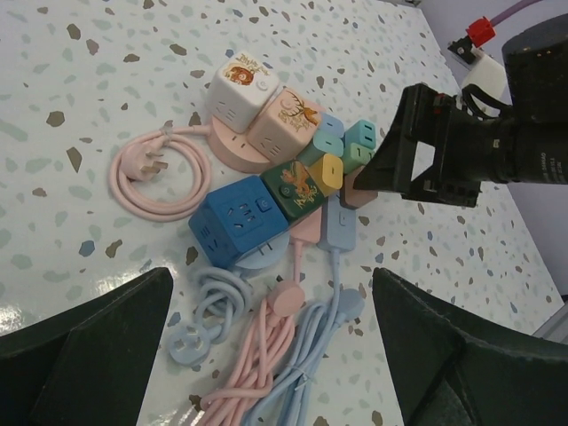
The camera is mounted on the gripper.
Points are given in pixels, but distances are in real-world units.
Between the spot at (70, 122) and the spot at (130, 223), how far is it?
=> ~118 millimetres
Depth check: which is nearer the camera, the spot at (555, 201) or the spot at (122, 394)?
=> the spot at (122, 394)
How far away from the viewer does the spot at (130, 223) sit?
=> ~339 millimetres
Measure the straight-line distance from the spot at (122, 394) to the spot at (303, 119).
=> ~322 millimetres
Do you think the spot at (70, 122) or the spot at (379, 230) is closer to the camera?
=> the spot at (70, 122)
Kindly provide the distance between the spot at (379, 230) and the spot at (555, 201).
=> ~439 millimetres
